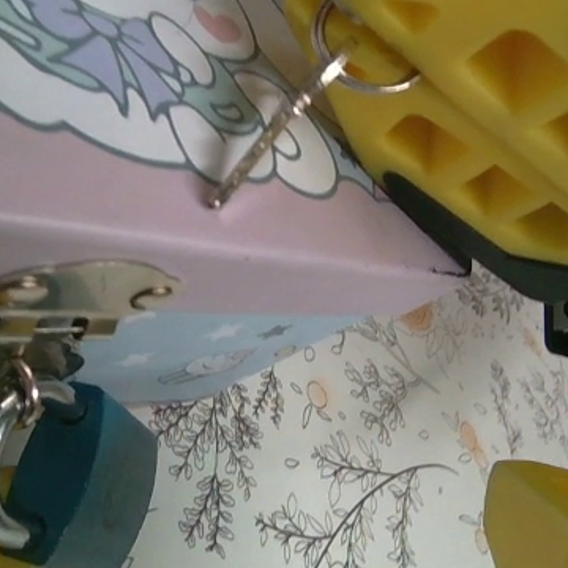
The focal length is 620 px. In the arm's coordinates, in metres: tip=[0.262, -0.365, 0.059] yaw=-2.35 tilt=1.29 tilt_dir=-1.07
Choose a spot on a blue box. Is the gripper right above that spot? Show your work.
Blue box: pixel (182, 336)
Going straight down, the gripper lands at: (100, 555)
Gap right in the image ≈ -0.017 m, after correcting for the viewing angle (in raw pixels, the point is right of the landing spot)
Gap up in the image ≈ 0.020 m
Image right, in the arm's axes = (cos(yaw), sin(yaw)) = (cos(-2.35), sin(-2.35)) = (-0.703, -0.711)
Image up, in the arm's axes = (-sin(yaw), cos(yaw)) = (0.711, -0.703)
Move = gap right * image right + gap up * image up = -0.017 * (-0.703, -0.711) + 0.020 * (0.711, -0.703) = (0.026, -0.002) m
New position = tip + move = (0.262, -0.365) + (0.026, -0.002) = (0.288, -0.367) m
Distance to move = sqrt(0.026^2 + (-0.002)^2) = 0.026 m
Lined up (within 0.02 m)? 0.026 >= 0.02, so no
